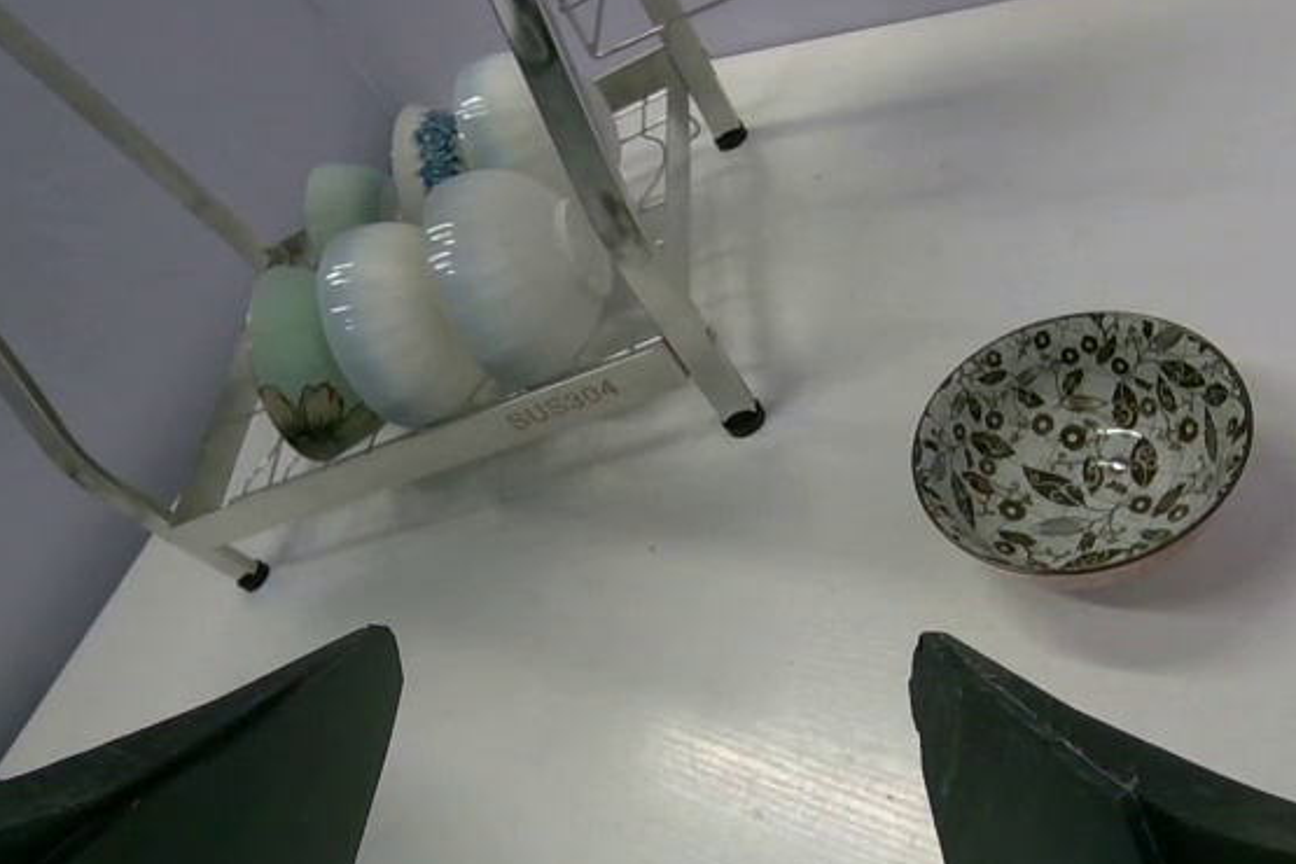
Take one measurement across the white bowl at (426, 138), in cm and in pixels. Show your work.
Physical span ≈ 4.3 cm
Edges: (392, 166), (464, 159)
Span in pixels = sqrt((464 - 392)^2 + (166 - 159)^2) = 72 px
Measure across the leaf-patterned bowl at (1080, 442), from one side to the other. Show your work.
Physical span ≈ 10.2 cm
Edges: (1057, 318), (1108, 569)
Span in pixels = sqrt((1108 - 1057)^2 + (569 - 318)^2) = 256 px
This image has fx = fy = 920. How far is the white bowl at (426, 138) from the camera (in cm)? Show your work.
Distance = focal length * physical span / span in pixels = 920 * 4.3 / 72 = 54.9 cm
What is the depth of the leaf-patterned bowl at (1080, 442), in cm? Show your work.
Distance = focal length * physical span / span in pixels = 920 * 10.2 / 256 = 36.7 cm
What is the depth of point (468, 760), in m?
0.47
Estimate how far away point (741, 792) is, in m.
0.39
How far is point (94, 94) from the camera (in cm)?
61.5
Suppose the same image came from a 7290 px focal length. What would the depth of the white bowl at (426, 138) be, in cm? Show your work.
Distance = focal length * physical span / span in pixels = 7290 * 4.3 / 72 = 435.4 cm
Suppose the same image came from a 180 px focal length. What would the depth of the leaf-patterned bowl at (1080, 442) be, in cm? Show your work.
Distance = focal length * physical span / span in pixels = 180 * 10.2 / 256 = 7.2 cm
